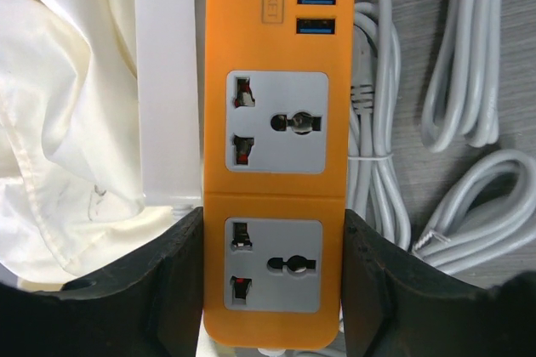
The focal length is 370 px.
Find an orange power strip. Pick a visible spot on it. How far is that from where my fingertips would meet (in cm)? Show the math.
Where the fingertips would meet: pixel (270, 214), depth ~ 14.9 cm
Orange power strip: pixel (280, 5), depth ~ 11.8 cm
Forward = object depth - fingertip depth = 11.8 - 14.9 = -3.1 cm
Right of the fingertips ~ 0.4 cm
Down from the fingertips ~ -7.1 cm
Total distance = sqrt(forward**2 + right**2 + down**2) = sqrt((-3.1)**2 + 0.4**2 + (-7.1)**2) = 7.8 cm
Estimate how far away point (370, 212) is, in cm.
24.2
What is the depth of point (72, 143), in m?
0.22
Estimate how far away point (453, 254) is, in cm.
22.2
